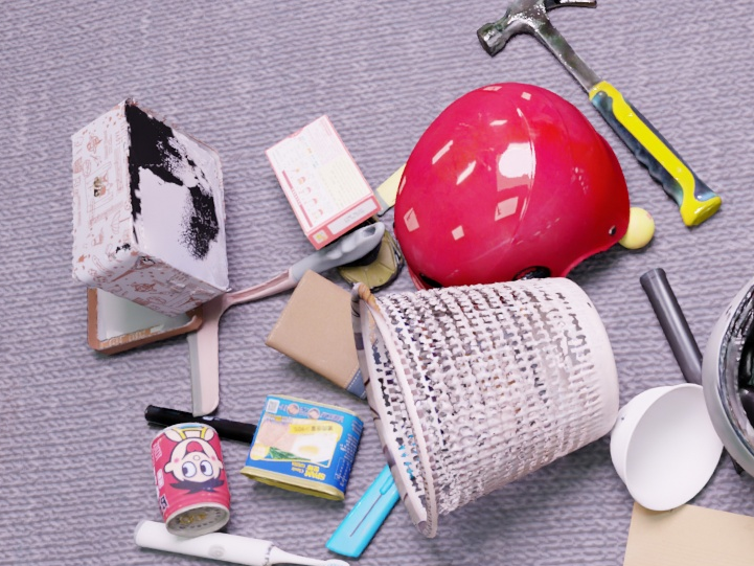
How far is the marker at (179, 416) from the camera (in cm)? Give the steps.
Opposite edges: (144, 413), (254, 435)
Physical span across the line of sight: about 11.4 cm
Span in pixels = sqrt((254 - 144)^2 + (435 - 413)^2) = 112 px
Focal length: about 960 px
Depth = focal length * physical span / span in pixels = 960 * 11.4 / 112 = 97.7 cm
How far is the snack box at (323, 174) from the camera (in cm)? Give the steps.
Opposite edges: (292, 134), (351, 230)
Physical span across the line of sight: about 11.4 cm
Span in pixels = sqrt((351 - 292)^2 + (230 - 134)^2) = 113 px
Depth = focal length * physical span / span in pixels = 960 * 11.4 / 113 = 96.8 cm
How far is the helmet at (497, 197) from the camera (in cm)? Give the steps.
Opposite edges: (394, 202), (630, 202)
Physical span across the line of sight: about 22.6 cm
Span in pixels = 630 - 394 = 236 px
Depth = focal length * physical span / span in pixels = 960 * 22.6 / 236 = 91.9 cm
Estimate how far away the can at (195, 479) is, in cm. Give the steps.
Opposite edges: (181, 423), (201, 535)
Physical span across the line of sight: about 11.0 cm
Span in pixels = sqrt((201 - 181)^2 + (535 - 423)^2) = 114 px
Depth = focal length * physical span / span in pixels = 960 * 11.0 / 114 = 92.6 cm
